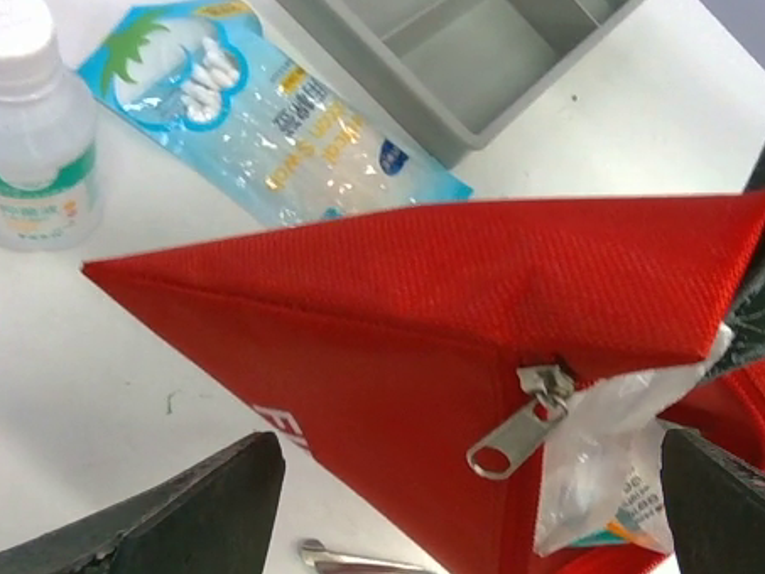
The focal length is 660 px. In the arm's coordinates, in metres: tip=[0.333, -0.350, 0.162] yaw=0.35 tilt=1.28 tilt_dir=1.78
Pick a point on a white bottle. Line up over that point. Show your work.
White bottle: at (4, 100)
Going straight down, the gripper lands at: (467, 445)
Gap right in the picture ≈ -0.121 m
Gap up in the picture ≈ 0.104 m
Picture right, in the arm's axes = (cos(yaw), sin(yaw)) = (cos(0.35), sin(0.35)) = (0.939, 0.343)
Picture up, in the arm's axes = (-sin(yaw), cos(yaw)) = (-0.343, 0.939)
Move = gap right × picture right + gap up × picture up = -0.121 × (0.939, 0.343) + 0.104 × (-0.343, 0.939) = (-0.149, 0.056) m
Target = tip + move = (0.333, -0.350) + (-0.149, 0.056) = (0.184, -0.294) m
Length of the move = √((-0.149)² + 0.056²) = 0.159 m
Lined up before moving (within 0.02 m)? 0.159 ≥ 0.02, so no
